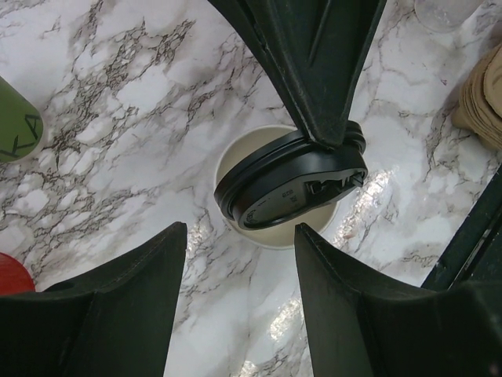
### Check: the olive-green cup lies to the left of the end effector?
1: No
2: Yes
2

